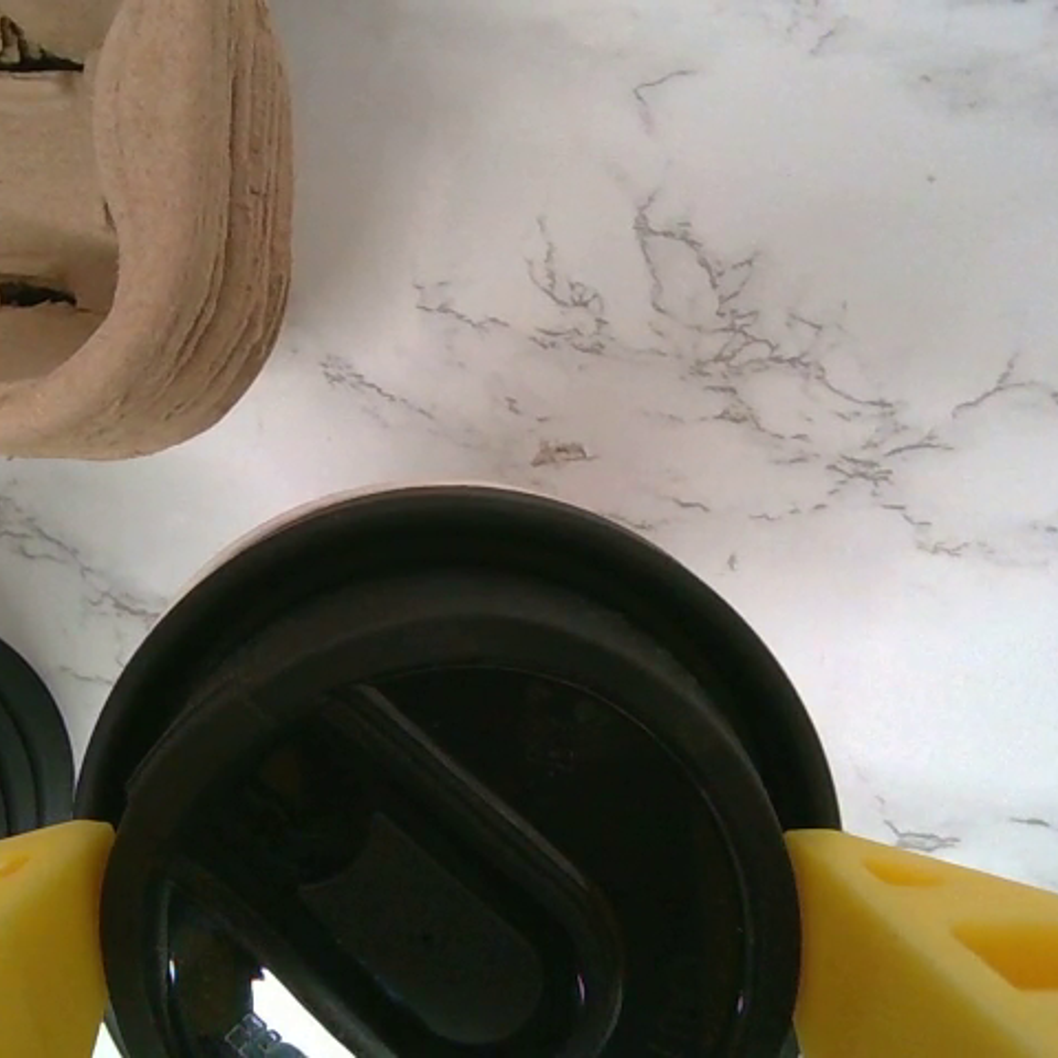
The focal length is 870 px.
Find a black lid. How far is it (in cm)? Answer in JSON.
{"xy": [450, 761], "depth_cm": 8.2}
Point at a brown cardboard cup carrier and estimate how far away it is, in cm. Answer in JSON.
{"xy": [14, 208], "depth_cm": 17.4}
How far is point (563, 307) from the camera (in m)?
0.208
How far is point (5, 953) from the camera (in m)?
0.070
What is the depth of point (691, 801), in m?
0.082
